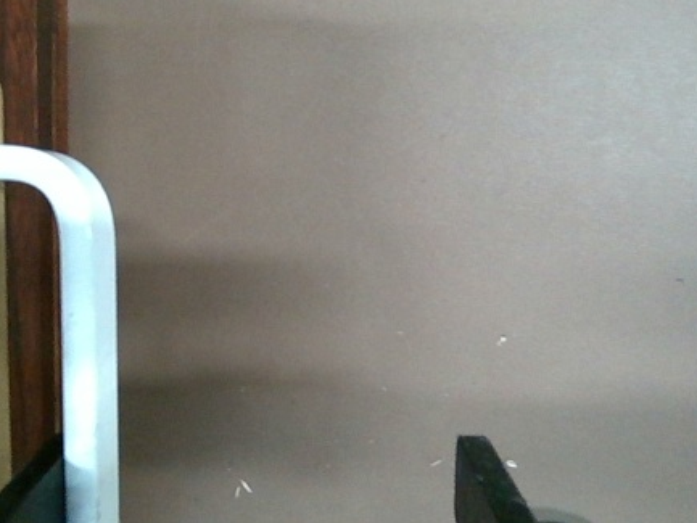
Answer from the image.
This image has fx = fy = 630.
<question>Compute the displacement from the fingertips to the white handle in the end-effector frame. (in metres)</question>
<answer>Looks like 0.037 m to the left, 0.072 m up and 0.031 m back.</answer>
